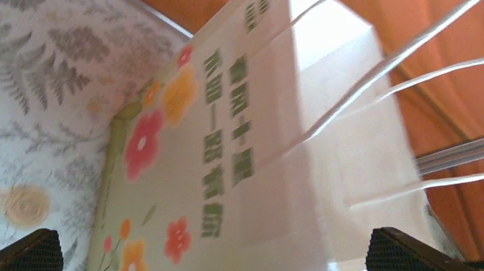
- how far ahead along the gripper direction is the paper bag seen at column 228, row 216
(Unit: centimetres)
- 7.3 centimetres
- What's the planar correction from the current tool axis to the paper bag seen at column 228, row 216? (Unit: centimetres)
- 0.8 centimetres to the right, 5.2 centimetres down
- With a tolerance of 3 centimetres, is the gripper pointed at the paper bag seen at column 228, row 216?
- no
